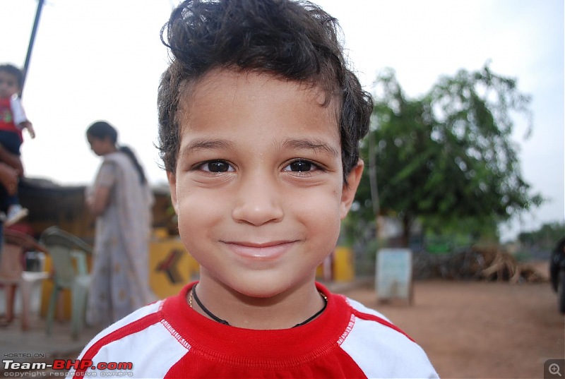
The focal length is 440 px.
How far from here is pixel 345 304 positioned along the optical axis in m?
1.35

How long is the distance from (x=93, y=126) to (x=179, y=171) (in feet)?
11.0

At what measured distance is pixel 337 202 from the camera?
121 centimetres

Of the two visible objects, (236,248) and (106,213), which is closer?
(236,248)

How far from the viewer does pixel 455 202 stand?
12.9m

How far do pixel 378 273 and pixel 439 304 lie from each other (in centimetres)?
124

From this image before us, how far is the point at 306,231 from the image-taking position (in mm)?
1106

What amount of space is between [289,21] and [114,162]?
3.28 metres

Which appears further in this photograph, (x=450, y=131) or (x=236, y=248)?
(x=450, y=131)

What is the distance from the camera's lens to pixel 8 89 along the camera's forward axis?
12.5 ft

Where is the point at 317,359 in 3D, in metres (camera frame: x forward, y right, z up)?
(1.14, 0.09, -0.44)

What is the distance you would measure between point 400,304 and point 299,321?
294 inches

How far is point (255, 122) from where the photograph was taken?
3.56 feet

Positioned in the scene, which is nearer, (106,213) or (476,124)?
(106,213)

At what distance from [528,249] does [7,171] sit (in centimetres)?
2613

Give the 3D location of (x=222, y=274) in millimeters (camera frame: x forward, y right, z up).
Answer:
(1103, -148, -210)

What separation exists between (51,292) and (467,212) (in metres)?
11.4

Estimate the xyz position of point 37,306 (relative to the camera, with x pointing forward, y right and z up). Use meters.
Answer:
(6.98, -3.86, -1.84)

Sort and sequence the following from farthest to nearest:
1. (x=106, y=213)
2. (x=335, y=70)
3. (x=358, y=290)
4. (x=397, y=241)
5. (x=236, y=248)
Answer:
(x=397, y=241) > (x=358, y=290) > (x=106, y=213) > (x=335, y=70) > (x=236, y=248)

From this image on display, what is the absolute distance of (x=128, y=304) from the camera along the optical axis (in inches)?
164

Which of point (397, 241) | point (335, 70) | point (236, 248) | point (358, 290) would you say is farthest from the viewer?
point (397, 241)

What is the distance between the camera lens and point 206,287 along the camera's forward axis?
4.17 feet

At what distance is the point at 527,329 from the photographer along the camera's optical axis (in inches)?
222
